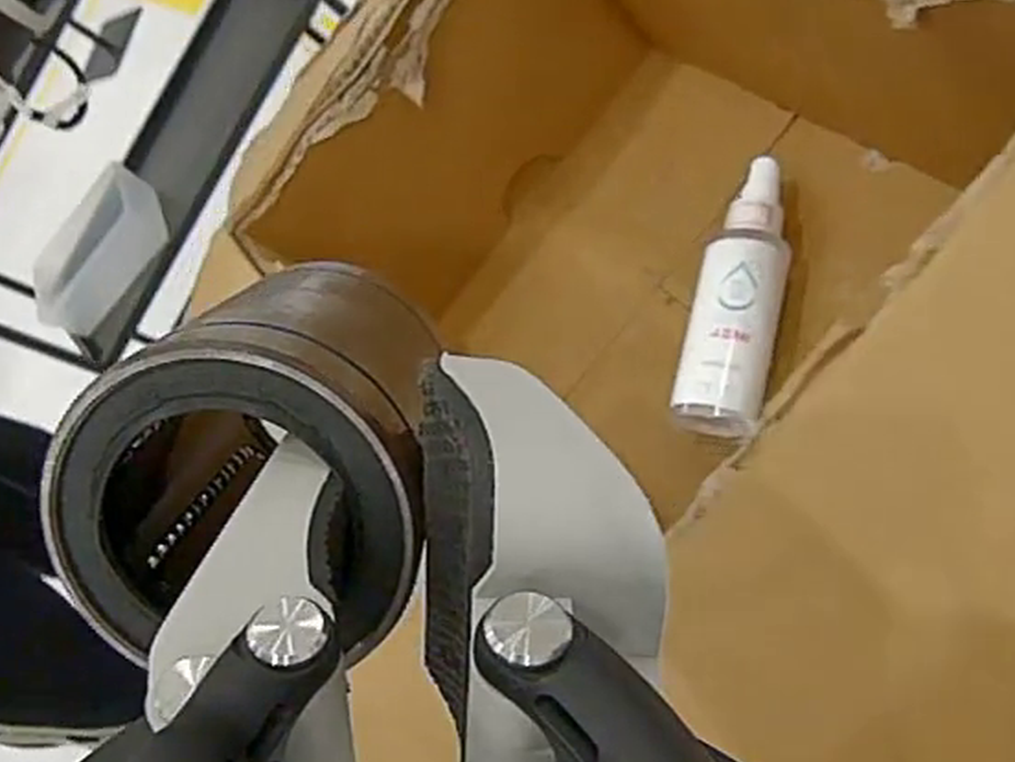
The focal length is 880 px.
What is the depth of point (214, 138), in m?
1.490
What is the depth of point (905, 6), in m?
0.275
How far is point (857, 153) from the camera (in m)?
0.429
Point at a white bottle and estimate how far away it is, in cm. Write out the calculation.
Pixel: (736, 300)
Opposite edges: (708, 434), (771, 158)
Size in pixels = sqrt((771 - 708)^2 + (434 - 158)^2) = 283 px
Physical size ≈ 14.1 cm
Distance from the camera = focal length * physical size / size in pixels = 880 * 14.1 / 283 = 43.8 cm
